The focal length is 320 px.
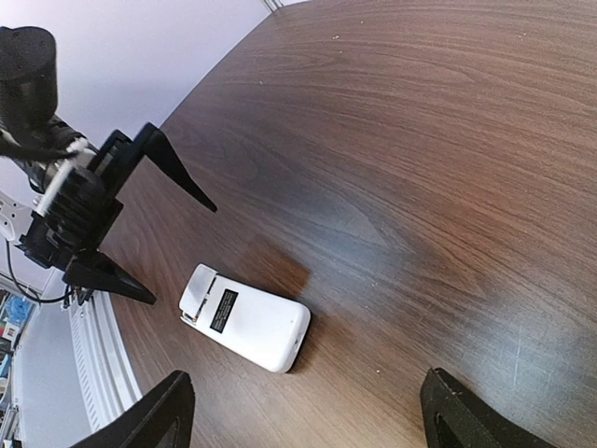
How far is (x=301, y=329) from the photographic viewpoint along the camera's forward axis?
0.698 feet

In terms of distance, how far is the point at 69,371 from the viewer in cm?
38.0

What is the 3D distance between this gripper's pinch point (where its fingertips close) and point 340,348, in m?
0.118

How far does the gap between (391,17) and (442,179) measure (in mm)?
318

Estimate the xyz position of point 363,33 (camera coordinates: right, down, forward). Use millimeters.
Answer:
(88, -276, 401)

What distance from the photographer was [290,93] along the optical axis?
15.94 inches

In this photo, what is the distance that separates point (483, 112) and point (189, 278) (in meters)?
0.332

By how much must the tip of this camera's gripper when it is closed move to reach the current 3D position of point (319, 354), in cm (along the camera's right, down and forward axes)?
(1.0, 3.8, 11.6)

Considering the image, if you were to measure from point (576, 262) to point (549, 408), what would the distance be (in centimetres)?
8.9

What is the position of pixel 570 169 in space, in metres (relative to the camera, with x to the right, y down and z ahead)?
(0.193, -0.038, 0.169)

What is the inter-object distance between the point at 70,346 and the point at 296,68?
23.25 inches

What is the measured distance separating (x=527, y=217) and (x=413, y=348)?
0.116 metres

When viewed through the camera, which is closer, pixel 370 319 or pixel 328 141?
pixel 370 319

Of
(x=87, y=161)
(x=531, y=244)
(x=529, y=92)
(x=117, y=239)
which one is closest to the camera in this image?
(x=531, y=244)

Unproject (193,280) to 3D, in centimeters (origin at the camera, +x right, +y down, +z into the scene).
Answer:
(-10.5, 5.6, 28.9)

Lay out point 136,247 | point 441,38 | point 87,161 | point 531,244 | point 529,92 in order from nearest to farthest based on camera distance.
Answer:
point 531,244 → point 87,161 → point 529,92 → point 441,38 → point 136,247

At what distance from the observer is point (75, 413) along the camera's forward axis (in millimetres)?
321

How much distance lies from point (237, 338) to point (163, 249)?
0.206 metres

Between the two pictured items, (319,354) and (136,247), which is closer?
(319,354)

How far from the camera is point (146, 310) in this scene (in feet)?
1.112

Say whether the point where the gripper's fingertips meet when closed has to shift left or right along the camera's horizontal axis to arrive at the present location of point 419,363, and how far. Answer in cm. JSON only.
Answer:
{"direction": "right", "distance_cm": 7.0}

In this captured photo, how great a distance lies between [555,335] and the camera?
134 mm

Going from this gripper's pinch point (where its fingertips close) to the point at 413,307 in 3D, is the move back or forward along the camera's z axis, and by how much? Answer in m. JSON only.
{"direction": "forward", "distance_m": 0.100}

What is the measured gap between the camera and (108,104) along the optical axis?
58.5 centimetres

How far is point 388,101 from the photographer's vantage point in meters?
0.299

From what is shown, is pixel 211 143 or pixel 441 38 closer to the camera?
pixel 441 38

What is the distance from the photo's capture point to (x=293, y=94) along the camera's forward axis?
1.312ft
